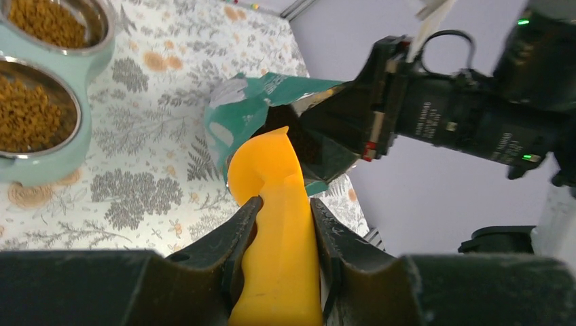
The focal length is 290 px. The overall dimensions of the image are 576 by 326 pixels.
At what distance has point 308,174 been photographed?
0.306m

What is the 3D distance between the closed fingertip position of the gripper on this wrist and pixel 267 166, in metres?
0.029

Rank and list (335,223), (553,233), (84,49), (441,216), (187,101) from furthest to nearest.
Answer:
1. (441,216)
2. (187,101)
3. (84,49)
4. (553,233)
5. (335,223)

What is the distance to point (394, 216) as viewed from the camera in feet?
2.914

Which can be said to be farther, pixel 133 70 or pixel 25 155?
pixel 133 70

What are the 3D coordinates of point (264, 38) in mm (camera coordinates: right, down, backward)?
(-68, -351, -800)

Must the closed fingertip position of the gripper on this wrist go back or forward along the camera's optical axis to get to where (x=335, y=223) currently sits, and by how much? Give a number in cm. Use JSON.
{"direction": "back", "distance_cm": 4.4}

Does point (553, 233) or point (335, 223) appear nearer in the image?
point (335, 223)

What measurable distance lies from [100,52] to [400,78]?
0.406m

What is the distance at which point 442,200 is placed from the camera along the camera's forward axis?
79.5cm

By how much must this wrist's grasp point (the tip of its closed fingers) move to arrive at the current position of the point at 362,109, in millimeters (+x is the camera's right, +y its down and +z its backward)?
(70, -72, -121)

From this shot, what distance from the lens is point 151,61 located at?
520 millimetres

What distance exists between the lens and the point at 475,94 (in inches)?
8.58

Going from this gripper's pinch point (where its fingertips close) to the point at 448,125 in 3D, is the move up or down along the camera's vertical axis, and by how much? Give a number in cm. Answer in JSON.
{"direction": "up", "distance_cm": 5.0}

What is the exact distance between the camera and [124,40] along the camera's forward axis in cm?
49.3

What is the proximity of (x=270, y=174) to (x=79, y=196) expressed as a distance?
0.342m

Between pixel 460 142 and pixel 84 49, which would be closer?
pixel 460 142

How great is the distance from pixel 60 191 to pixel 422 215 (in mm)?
829

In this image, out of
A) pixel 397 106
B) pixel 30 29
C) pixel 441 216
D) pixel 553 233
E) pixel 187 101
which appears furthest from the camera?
pixel 441 216

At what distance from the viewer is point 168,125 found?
1.657 feet

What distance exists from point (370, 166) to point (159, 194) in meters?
0.633

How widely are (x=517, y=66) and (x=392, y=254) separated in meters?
0.835

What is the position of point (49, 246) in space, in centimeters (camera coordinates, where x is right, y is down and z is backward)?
(-28.5, 9.5, -34.2)

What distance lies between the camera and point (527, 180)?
0.673 m

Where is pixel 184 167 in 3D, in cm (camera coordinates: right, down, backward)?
(-18.2, 0.2, -50.4)

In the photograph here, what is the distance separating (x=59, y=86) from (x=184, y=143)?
0.646 feet

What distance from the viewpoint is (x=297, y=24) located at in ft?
3.066
